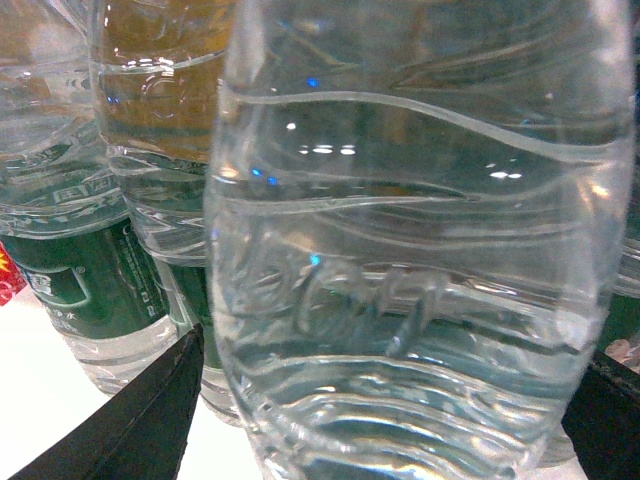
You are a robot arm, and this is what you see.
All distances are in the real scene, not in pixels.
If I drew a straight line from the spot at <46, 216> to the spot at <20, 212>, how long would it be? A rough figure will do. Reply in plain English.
In the real scene, the spot at <46, 216> and the spot at <20, 212> are separated by 1 cm, point to point.
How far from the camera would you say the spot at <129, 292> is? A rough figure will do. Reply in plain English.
The camera sees the spot at <129, 292> at a depth of 16 cm.
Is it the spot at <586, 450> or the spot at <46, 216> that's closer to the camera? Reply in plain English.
Of the spot at <46, 216> and the spot at <586, 450>, the one nearer the lens is the spot at <586, 450>.
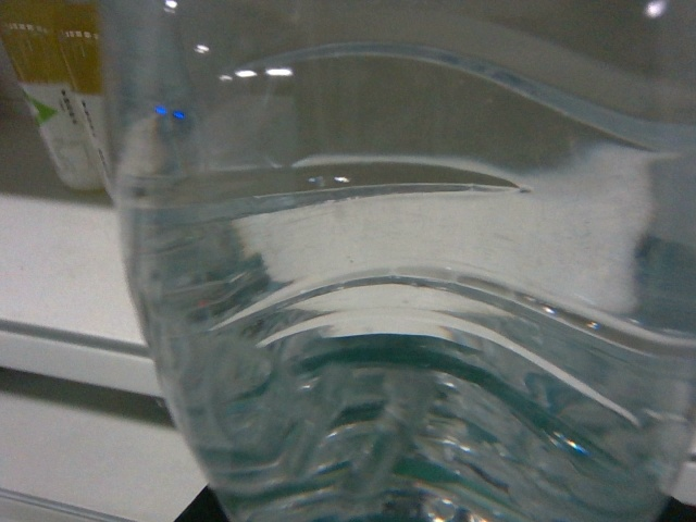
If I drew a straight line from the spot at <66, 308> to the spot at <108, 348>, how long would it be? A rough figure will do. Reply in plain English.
In the real scene, the spot at <66, 308> and the spot at <108, 348> are separated by 5 cm, point to point.
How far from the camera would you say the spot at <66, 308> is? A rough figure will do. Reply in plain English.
The camera sees the spot at <66, 308> at a depth of 28 cm.
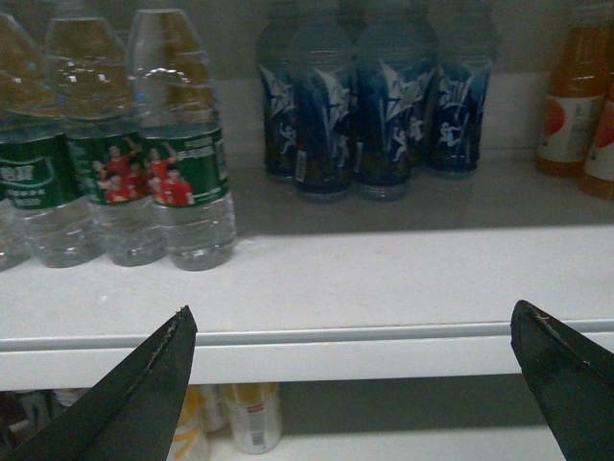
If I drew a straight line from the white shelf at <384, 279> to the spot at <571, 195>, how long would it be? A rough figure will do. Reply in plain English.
In the real scene, the white shelf at <384, 279> and the spot at <571, 195> are separated by 29 cm, point to point.
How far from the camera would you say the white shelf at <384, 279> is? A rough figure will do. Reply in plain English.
The camera sees the white shelf at <384, 279> at a depth of 32 cm.
